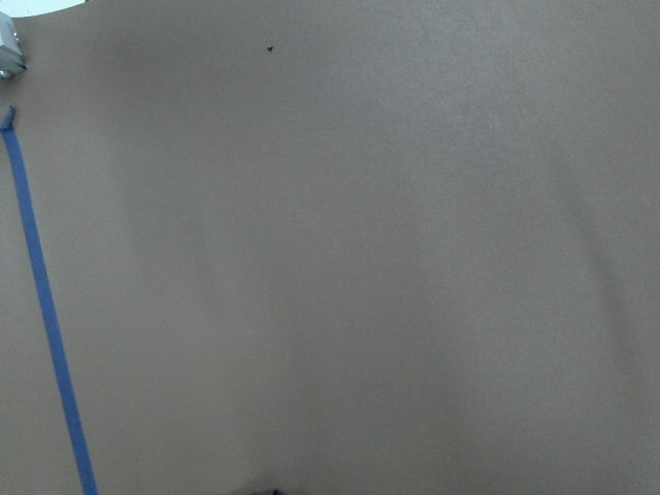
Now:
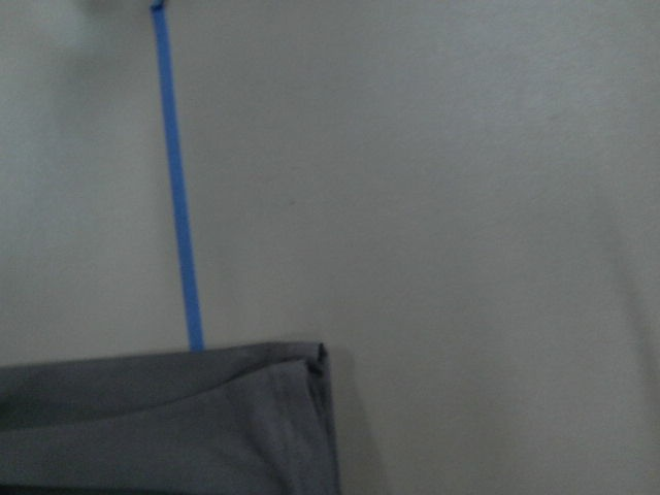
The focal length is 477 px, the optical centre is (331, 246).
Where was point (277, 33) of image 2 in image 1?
[128, 147]
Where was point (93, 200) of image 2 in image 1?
out of view
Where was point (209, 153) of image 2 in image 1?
[77, 276]
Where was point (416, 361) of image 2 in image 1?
[296, 472]
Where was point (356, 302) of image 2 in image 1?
[234, 418]
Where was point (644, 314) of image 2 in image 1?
[496, 407]
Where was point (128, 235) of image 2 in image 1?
[9, 367]
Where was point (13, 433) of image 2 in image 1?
out of view
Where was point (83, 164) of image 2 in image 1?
out of view
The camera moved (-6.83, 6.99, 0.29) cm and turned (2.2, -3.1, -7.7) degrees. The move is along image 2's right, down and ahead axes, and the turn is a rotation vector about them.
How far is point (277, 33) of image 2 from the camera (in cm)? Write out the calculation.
In image 1: (128, 147)
Lens distortion: small
Corrected for the turn = (128, 147) rotated by (-2.2, 3.1, 7.7) degrees = (173, 144)
Parallax in y = 144 - 33 = 111 px
Pixels from centre = 144 - 246 = -102 px
Depth = (focal length * move down - pixels from centre * move ahead) / parallax = (477 * 6.99 - (-102) * 0.29) / 111 = (3334.23 - (-29.58)) / 111 = 3363.81 / 111 = 30.3 cm
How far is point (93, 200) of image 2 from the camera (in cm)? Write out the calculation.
In image 1: out of view, so can't triangulate
Depth by eye ≈ 32.6 cm
